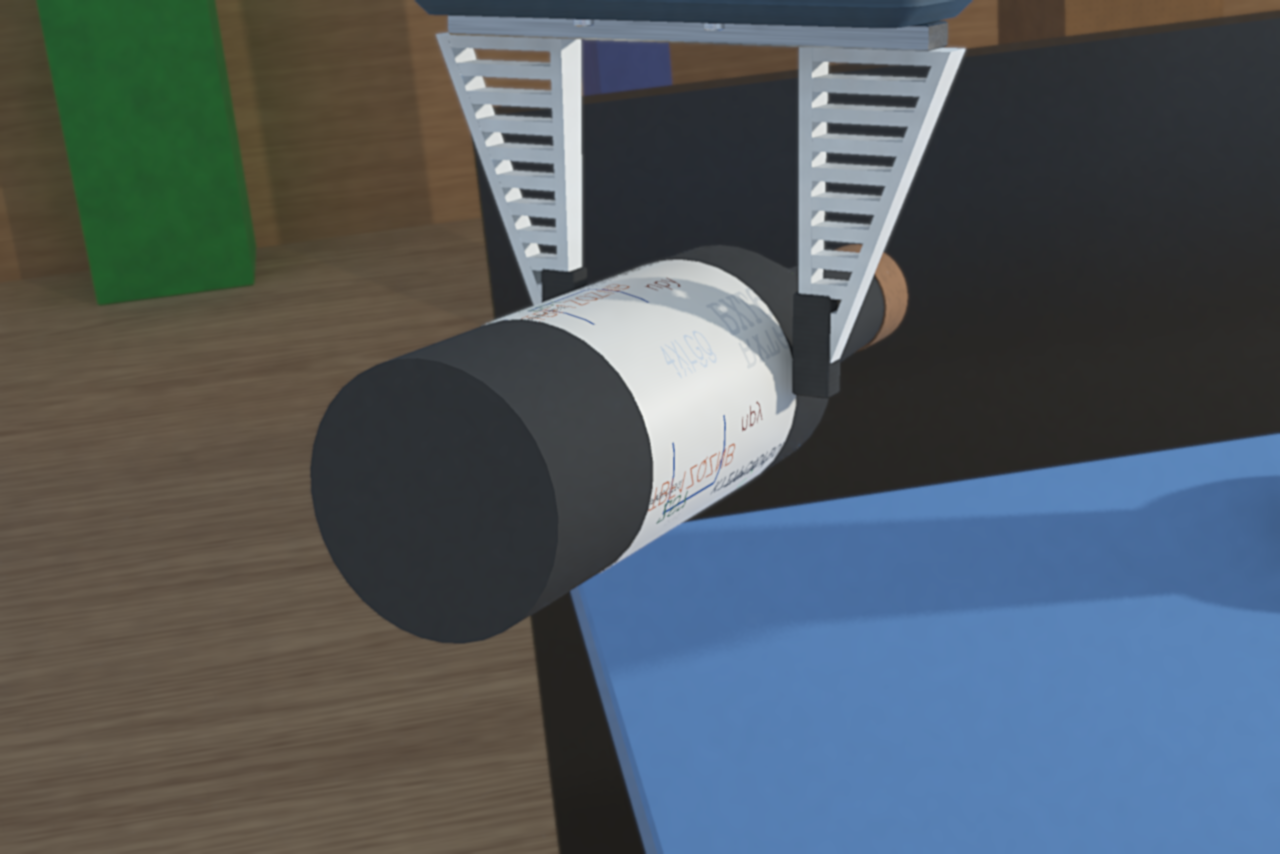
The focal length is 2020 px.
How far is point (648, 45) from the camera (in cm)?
264.4
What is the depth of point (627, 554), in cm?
44.3
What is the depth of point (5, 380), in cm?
305.6
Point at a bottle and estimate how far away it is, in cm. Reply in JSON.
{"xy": [566, 436], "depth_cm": 40.2}
